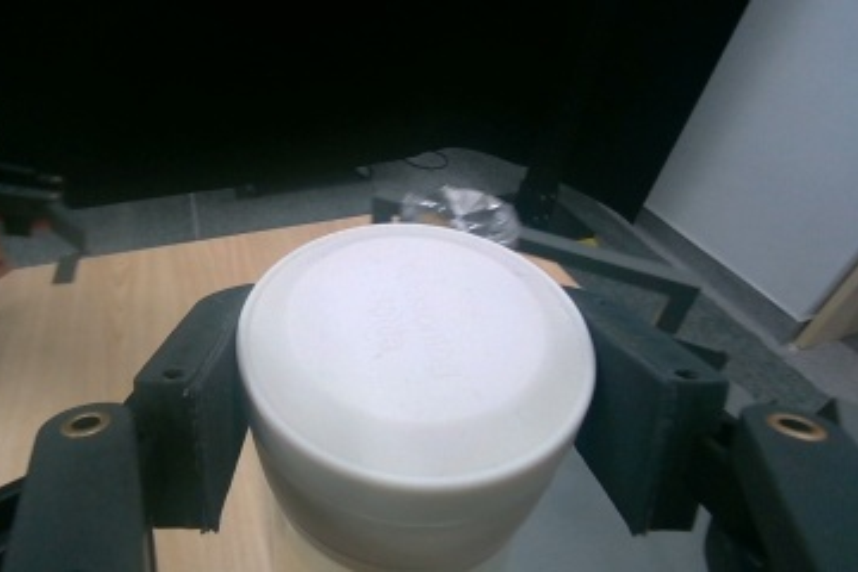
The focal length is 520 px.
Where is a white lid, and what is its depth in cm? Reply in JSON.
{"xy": [418, 368], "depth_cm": 7.7}
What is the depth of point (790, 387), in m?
1.400
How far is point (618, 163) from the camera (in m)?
1.818
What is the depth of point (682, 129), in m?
1.696
